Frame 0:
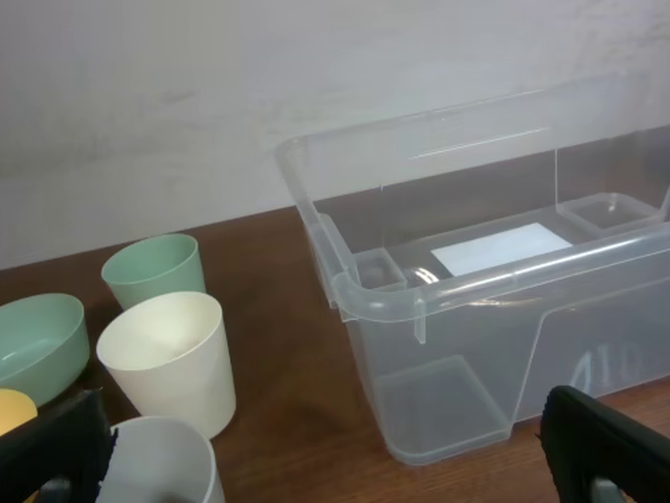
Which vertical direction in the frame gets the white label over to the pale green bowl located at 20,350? Down
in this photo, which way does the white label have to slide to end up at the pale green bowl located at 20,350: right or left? Left
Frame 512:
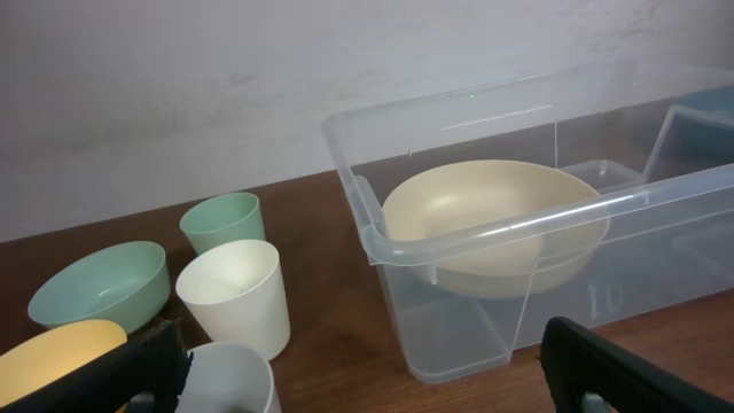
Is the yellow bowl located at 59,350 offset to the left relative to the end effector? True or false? True
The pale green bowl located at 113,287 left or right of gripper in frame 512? Left
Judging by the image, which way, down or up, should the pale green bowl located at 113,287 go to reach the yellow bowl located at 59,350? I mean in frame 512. Down
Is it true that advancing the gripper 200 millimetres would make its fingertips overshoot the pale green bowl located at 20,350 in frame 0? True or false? False
